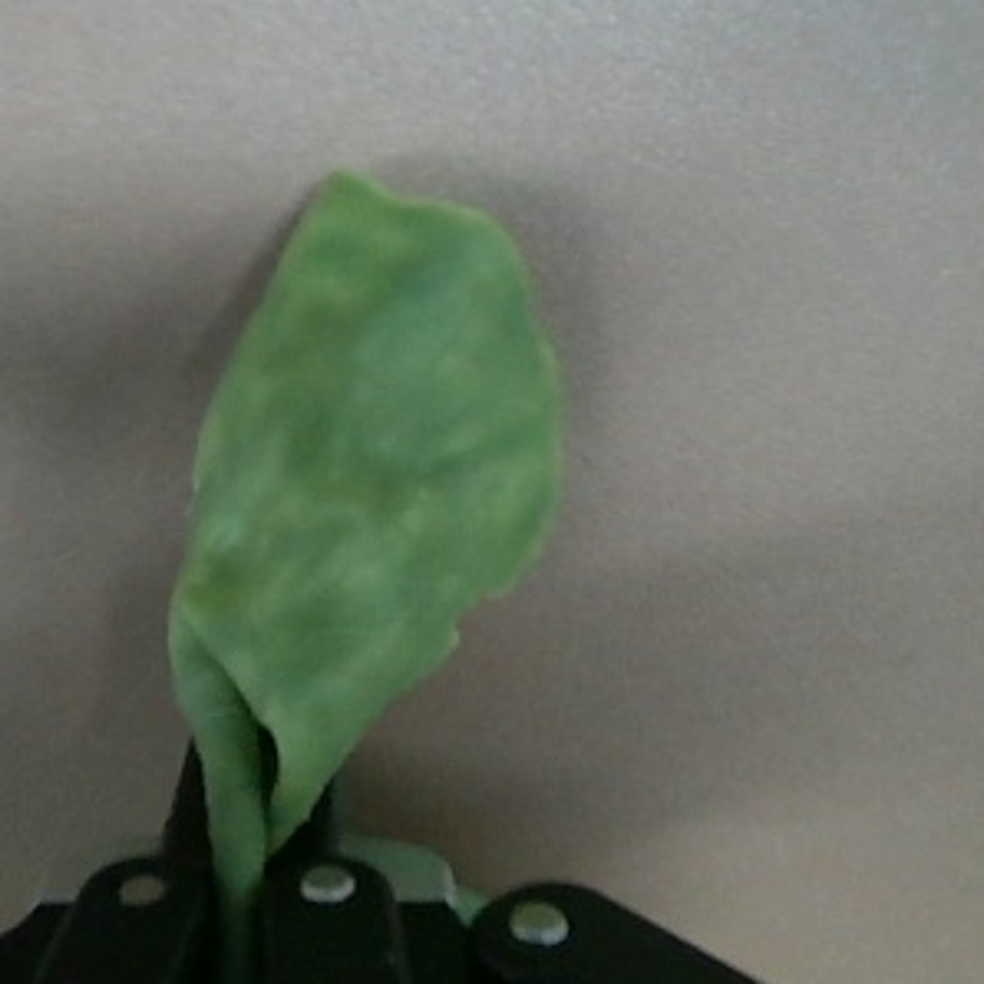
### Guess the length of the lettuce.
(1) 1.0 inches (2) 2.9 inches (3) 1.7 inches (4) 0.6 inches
2

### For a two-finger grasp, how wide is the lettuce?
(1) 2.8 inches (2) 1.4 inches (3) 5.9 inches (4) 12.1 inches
2

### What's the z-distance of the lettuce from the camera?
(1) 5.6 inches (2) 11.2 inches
1

